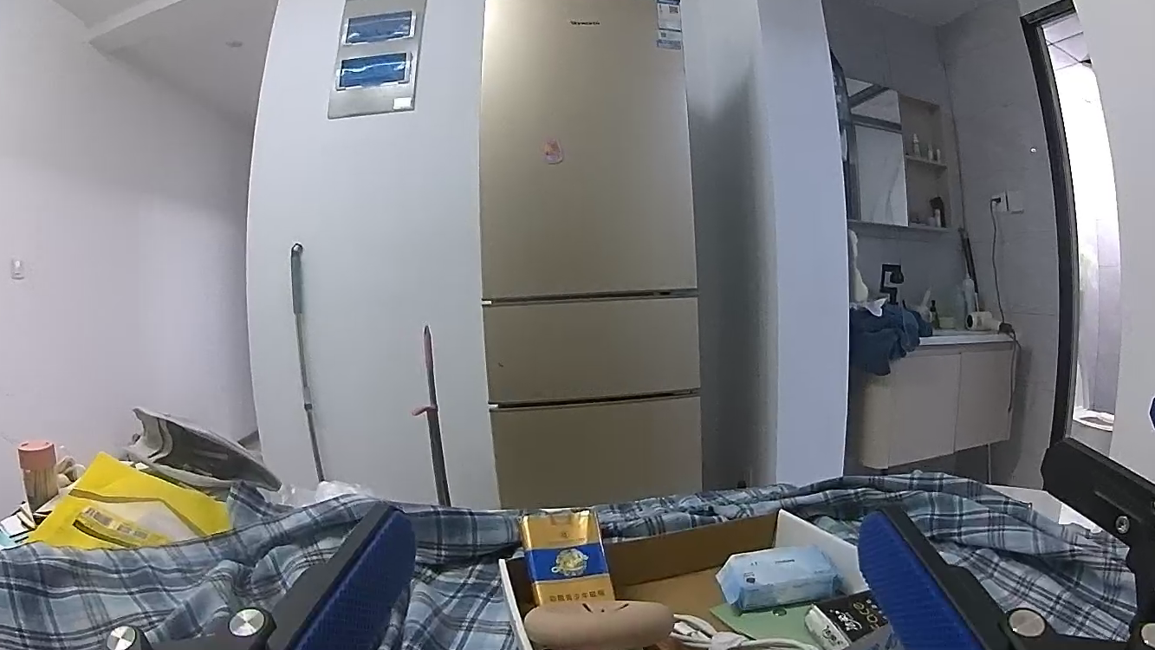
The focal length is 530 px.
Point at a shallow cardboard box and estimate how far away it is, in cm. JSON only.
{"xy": [670, 568], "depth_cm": 40.1}
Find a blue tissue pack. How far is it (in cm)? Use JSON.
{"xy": [775, 576], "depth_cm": 34.2}
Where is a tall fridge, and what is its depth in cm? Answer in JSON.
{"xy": [587, 243], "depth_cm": 125.6}
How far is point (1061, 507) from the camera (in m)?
0.440
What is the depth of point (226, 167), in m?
2.639
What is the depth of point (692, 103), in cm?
181.0
